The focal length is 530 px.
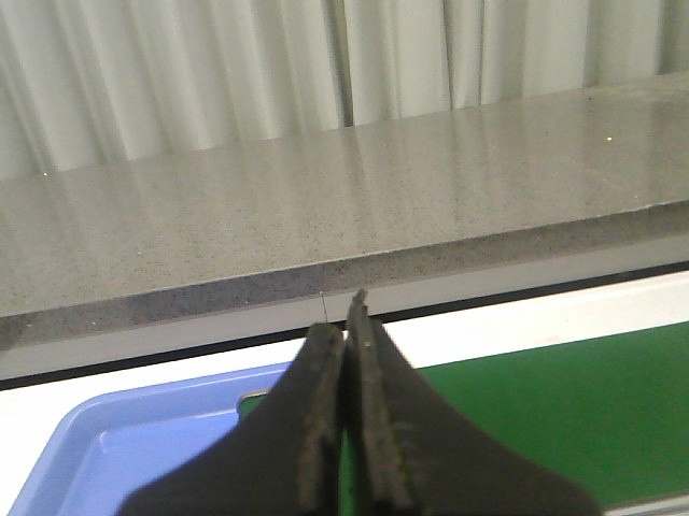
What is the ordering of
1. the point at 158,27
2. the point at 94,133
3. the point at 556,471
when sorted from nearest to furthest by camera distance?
the point at 556,471
the point at 158,27
the point at 94,133

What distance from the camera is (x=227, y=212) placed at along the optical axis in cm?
74.0

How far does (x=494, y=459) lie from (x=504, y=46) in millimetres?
1155

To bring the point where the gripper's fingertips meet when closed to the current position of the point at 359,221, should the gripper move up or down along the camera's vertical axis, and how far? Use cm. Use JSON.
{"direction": "up", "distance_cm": 5.1}

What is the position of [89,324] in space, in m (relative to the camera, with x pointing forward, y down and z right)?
(0.563, 0.092, -0.268)

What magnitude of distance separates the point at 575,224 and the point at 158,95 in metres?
0.823

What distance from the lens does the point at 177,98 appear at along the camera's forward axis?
1.044 m

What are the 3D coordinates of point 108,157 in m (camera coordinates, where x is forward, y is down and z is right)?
(1.084, -0.161, -0.480)

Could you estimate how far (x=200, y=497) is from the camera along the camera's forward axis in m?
0.050

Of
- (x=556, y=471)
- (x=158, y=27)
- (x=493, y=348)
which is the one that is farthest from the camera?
(x=158, y=27)

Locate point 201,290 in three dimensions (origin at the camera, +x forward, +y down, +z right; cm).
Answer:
(56.2, 5.7, -15.1)

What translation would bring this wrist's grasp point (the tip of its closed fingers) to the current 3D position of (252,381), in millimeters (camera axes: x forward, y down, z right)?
(389, 104, -88)

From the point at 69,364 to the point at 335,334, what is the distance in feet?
1.875

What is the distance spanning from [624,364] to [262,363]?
34.4 cm

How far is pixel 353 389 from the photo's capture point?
0.105 metres

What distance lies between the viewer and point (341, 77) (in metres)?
1.083

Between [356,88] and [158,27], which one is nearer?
[158,27]

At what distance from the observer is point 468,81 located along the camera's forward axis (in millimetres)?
1102

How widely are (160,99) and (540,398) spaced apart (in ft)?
3.041

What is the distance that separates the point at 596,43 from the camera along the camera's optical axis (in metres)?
1.140

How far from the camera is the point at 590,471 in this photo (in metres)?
0.326

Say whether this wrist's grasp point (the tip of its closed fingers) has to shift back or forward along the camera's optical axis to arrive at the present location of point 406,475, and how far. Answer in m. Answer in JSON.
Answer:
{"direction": "back", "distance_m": 0.054}

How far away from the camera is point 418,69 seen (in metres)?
1.075

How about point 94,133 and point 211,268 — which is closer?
point 211,268

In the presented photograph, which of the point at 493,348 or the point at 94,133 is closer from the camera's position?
the point at 493,348

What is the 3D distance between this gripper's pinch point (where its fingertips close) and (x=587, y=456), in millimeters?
286

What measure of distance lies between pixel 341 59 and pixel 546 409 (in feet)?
2.797
